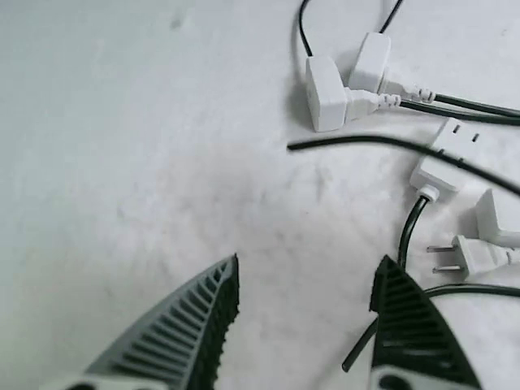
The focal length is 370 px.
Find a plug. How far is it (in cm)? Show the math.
Location: (477, 256)
Edges: (469, 239), (479, 273)
Size in pixels = sqrt((479 - 469)**2 + (273 - 239)**2) = 35 px
Actual size ~ 1.8 cm
Distance = focal length * actual size / size in pixels = 370 * 1.8 / 35 = 19.0 cm
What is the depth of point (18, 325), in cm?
21.3
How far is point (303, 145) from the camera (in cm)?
25.8
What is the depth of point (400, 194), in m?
0.232
